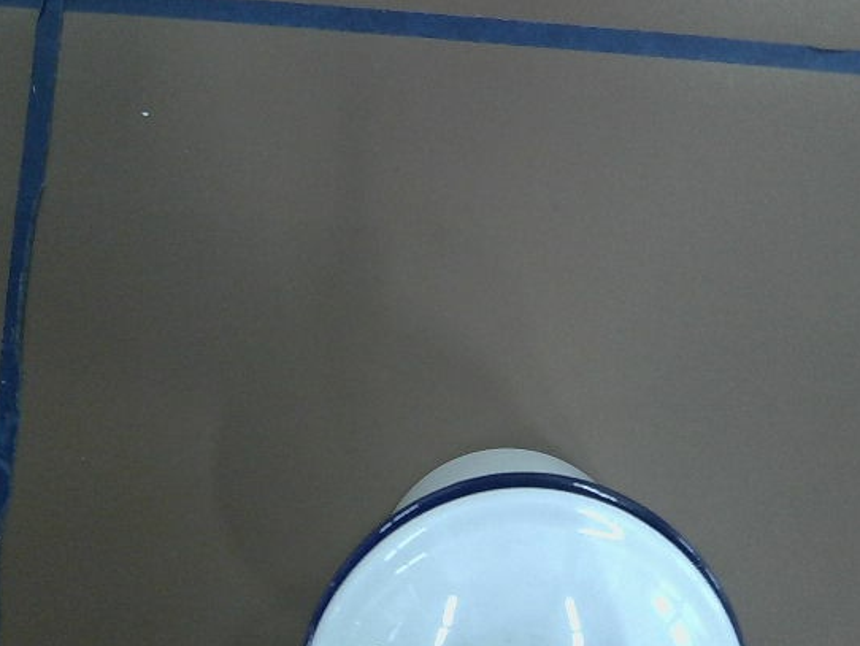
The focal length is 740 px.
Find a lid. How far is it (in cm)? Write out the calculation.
Pixel: (524, 586)
Edge pixels: (332, 586), (717, 586)
Apparent size = 717 − 332 = 385 px
Actual size ≈ 9.2 cm
Depth = focal length × actual size ÷ apparent size = 740 × 9.2 ÷ 385 = 17.7 cm
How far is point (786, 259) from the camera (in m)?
0.286
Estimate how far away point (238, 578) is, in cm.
27.7
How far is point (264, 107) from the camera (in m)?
0.284
